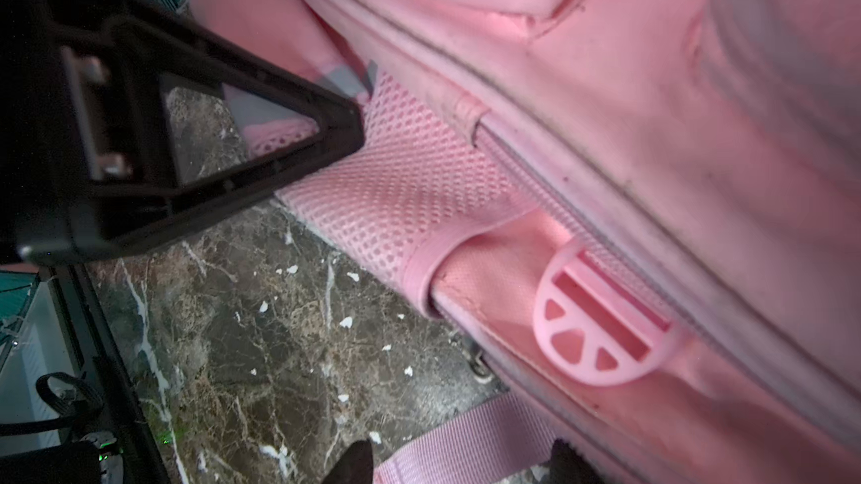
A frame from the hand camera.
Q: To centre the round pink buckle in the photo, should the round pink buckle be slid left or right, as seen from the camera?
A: left
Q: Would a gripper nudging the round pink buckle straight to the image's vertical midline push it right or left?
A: left
